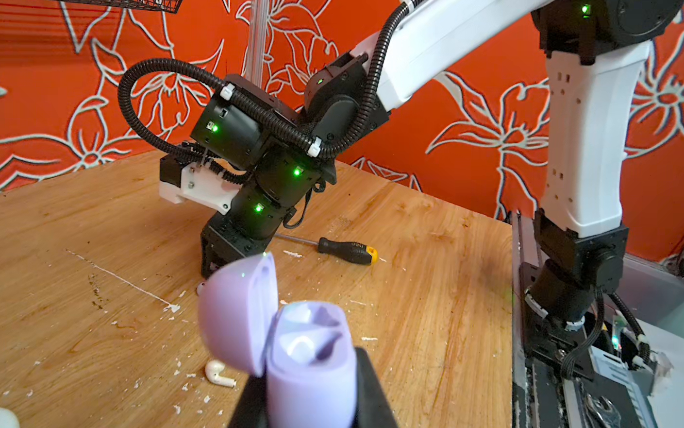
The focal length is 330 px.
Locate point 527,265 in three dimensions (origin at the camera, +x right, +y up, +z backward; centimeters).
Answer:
(30.4, -7.5, -58.9)

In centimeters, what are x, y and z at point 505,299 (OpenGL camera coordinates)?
(22.9, -11.0, -50.9)

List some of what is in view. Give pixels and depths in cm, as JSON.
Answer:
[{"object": "lavender charging case", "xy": [310, 425], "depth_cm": 6.9}]

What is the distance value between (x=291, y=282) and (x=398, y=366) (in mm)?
156

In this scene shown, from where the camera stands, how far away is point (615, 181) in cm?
38.2

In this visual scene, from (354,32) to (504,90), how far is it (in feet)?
1.169

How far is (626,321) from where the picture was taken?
0.515 metres

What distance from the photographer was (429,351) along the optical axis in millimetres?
400

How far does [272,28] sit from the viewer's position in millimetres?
845

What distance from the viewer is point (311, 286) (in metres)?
0.438

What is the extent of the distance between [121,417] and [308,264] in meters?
0.261

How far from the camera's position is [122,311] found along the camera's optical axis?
0.339m

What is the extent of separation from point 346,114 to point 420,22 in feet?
0.303

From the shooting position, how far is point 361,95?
275mm

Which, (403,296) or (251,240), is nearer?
(251,240)

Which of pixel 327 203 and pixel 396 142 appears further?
pixel 396 142

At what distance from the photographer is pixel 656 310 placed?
1.898 ft

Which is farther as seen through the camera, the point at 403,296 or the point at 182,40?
the point at 182,40
